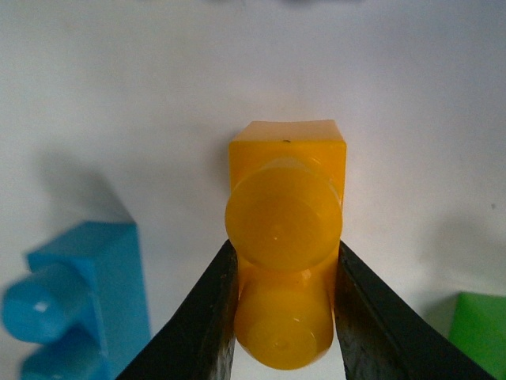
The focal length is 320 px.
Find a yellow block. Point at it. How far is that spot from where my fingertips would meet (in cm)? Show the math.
Where the fingertips would meet: at (284, 251), depth ≈ 10.2 cm
Yellow block: at (283, 219), depth ≈ 7.6 cm
Ahead = object depth - fingertip depth = 7.6 - 10.2 = -2.6 cm
Right of the fingertips ≈ -0.3 cm
Down from the fingertips ≈ -1.2 cm
Straight-line distance = √(ahead² + right² + down²) = √((-2.6)² + (-0.3)² + (-1.2)²) = 2.9 cm
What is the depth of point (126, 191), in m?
0.164
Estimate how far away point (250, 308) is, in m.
0.085
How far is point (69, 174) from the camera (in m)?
0.168
